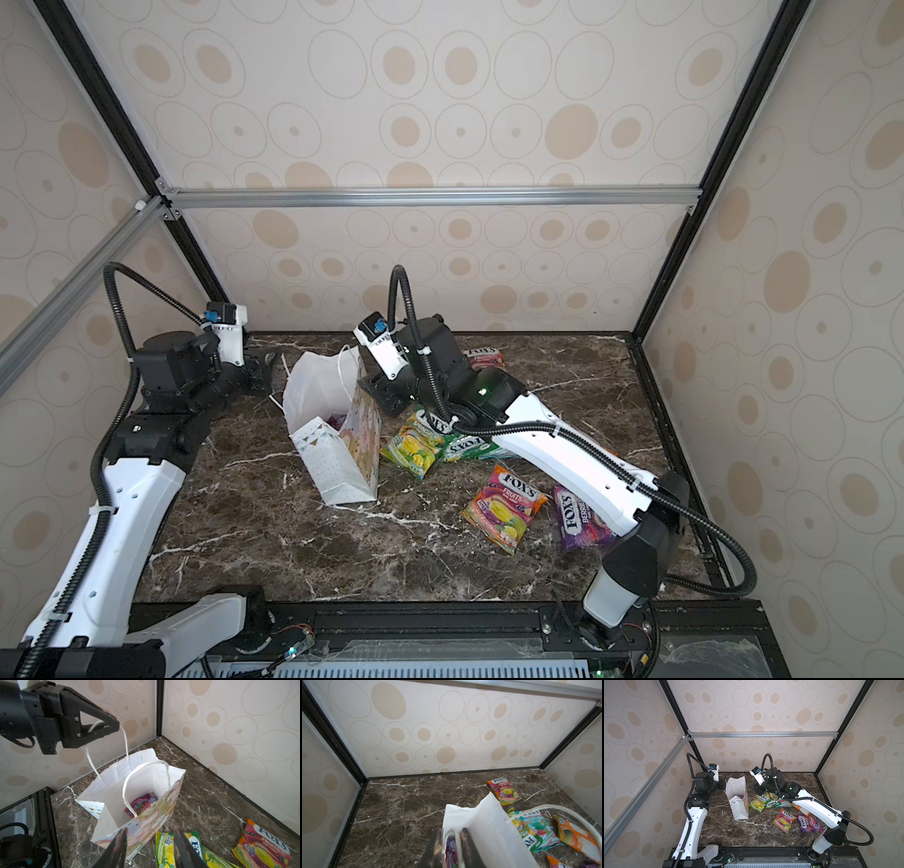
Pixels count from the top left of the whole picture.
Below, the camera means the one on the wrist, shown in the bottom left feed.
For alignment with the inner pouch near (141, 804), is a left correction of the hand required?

Yep

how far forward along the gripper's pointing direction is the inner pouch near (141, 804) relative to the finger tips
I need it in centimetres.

Estimated 24cm.

